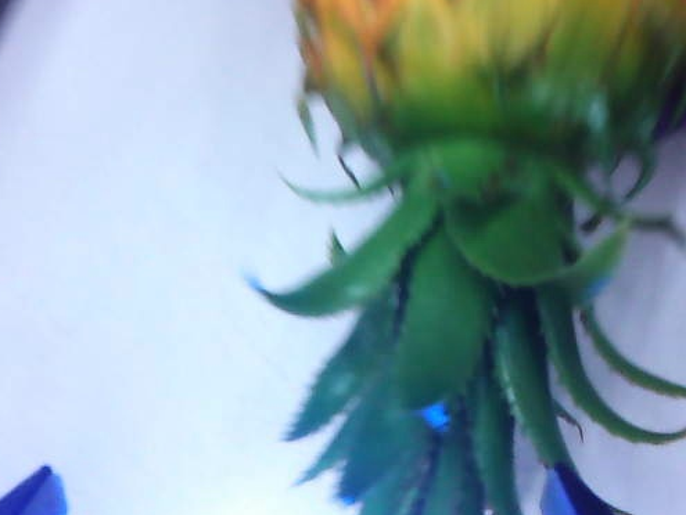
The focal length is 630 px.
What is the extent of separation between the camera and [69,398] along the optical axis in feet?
0.78

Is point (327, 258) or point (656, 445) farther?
point (327, 258)

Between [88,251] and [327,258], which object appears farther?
[88,251]

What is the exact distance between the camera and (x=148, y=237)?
9.26 inches

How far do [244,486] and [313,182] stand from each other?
0.10 meters

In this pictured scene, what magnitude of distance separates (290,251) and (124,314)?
69mm

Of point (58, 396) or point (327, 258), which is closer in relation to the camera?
point (327, 258)

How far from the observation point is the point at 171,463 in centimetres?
21.8

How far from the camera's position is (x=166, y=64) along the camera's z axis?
0.806 feet

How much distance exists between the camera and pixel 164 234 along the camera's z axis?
9.18 inches

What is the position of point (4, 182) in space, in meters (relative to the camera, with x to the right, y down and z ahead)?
(-0.139, -0.031, 0.264)

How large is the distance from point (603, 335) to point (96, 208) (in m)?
0.19

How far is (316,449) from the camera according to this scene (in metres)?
0.20

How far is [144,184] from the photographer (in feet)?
0.79

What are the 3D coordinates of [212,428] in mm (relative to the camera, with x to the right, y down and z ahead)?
(-43, 57, 214)

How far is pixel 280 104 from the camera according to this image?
0.23 m

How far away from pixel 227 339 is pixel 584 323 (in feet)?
0.38

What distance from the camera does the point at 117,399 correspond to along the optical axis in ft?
0.75

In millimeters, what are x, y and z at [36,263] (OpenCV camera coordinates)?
(-119, 2, 252)

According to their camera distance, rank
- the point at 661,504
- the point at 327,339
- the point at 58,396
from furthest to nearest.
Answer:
the point at 58,396
the point at 327,339
the point at 661,504

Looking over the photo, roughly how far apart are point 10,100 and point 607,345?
0.827ft

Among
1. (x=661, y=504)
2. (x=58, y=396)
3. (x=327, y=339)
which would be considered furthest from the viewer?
(x=58, y=396)
